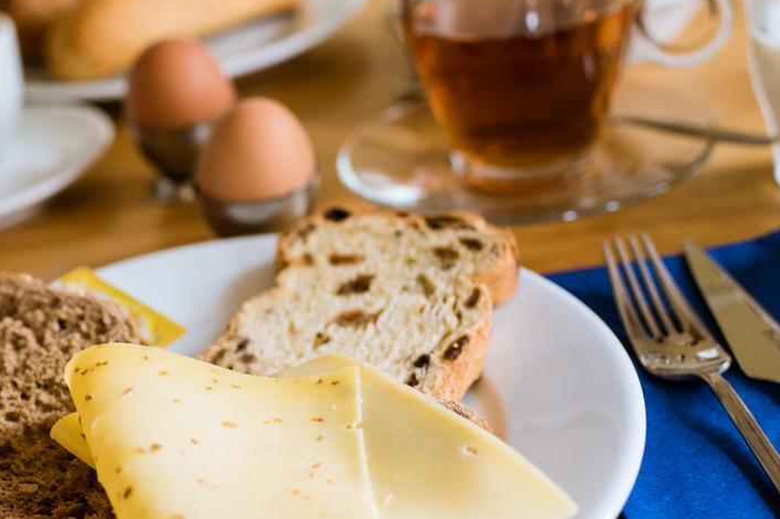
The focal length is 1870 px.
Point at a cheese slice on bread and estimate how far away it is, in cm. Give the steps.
Position in the image: (408, 482)
Edges: (53, 436), (571, 512)
Size in pixels = √((571 - 53)² + (512 - 436)²) = 524 px
Physical size ≈ 13.3 cm
Distance from the camera = focal length · physical size / size in pixels = 1870 · 13.3 / 524 = 47.5 cm
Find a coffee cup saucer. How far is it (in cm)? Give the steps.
Position in the image: (596, 186)
Edges: (339, 171), (708, 155)
Size in pixels = √((708 - 339)² + (171 - 155)²) = 369 px
Physical size ≈ 13.6 cm
Distance from the camera = focal length · physical size / size in pixels = 1870 · 13.6 / 369 = 68.9 cm
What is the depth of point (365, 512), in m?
0.468
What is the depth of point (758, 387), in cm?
53.5
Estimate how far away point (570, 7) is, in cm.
65.3
